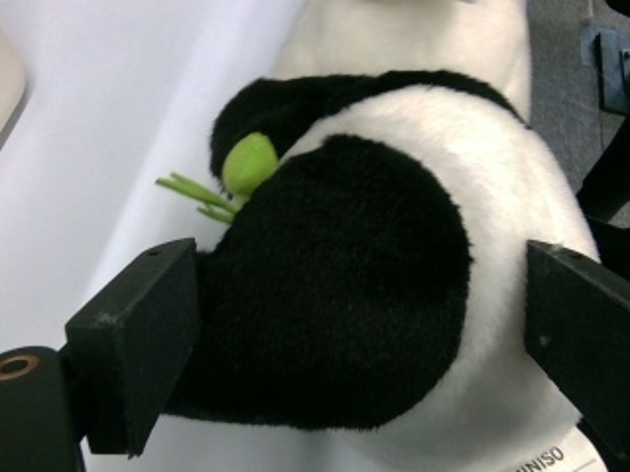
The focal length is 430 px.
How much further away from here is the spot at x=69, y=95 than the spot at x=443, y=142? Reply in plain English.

15.8 centimeters farther.

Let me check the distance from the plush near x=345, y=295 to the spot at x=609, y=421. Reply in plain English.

Best guess: 5.7 centimeters.

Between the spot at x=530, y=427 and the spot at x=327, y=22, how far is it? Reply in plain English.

My estimate is 14.0 centimeters.

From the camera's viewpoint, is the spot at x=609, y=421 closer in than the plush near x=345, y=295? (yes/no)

yes

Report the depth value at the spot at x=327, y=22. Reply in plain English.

I'd say 15.2 centimeters.

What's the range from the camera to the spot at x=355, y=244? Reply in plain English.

10.8 centimeters.

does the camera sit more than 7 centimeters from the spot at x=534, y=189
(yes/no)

yes

